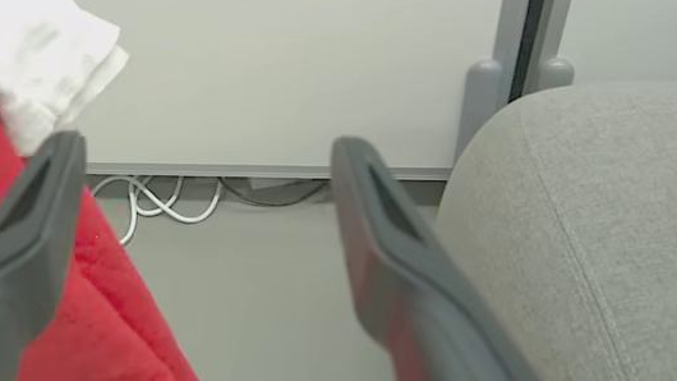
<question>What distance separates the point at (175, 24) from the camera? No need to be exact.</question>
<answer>28 inches</answer>
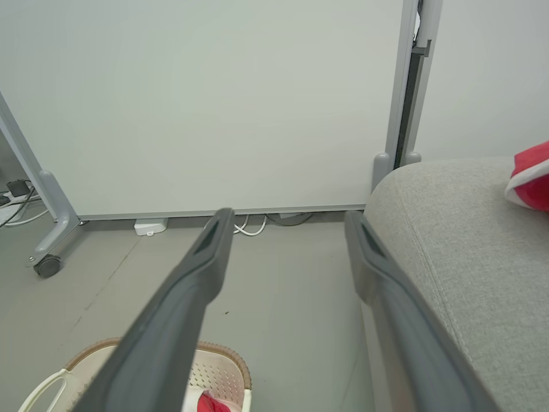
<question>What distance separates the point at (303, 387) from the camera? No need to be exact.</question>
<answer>20 inches</answer>
